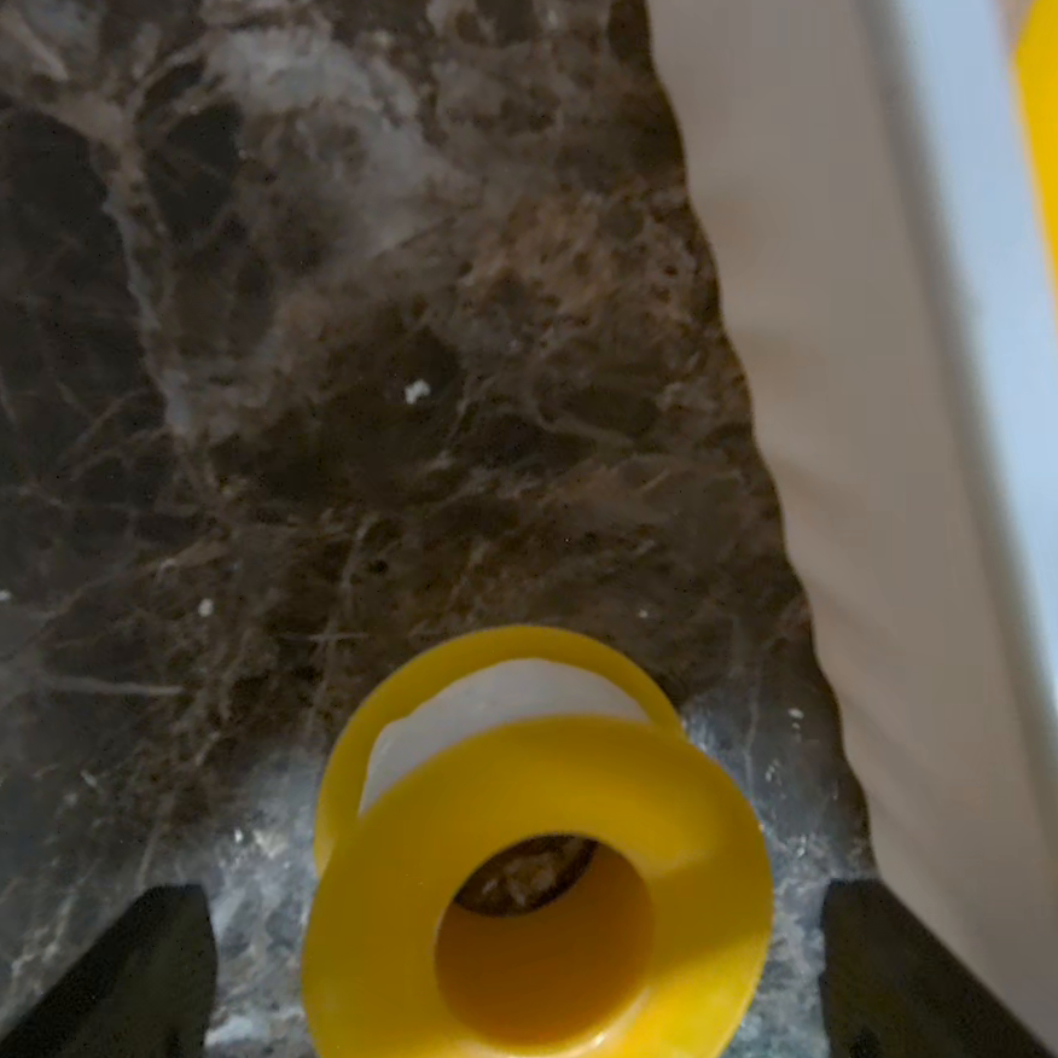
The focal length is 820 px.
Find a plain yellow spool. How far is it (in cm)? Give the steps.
Location: (507, 1039)
Opposite edges: (321, 880), (770, 926)
Apparent size = sqrt((770 - 321)^2 + (926 - 880)^2) = 451 px
True size: about 5.5 cm
Distance = focal length * true size / apparent size = 820 * 5.5 / 451 = 10.0 cm
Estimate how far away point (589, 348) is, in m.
0.111
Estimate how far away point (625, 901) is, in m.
0.110
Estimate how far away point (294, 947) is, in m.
0.119
